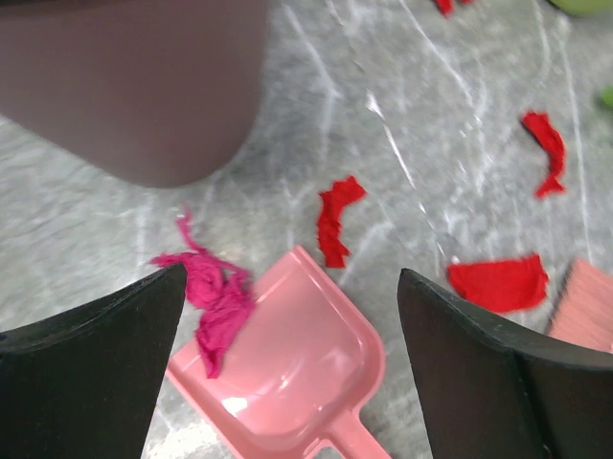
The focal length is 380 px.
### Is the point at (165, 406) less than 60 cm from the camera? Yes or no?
Yes

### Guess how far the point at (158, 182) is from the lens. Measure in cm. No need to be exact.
28 cm

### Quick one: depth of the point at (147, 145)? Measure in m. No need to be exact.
0.20 m

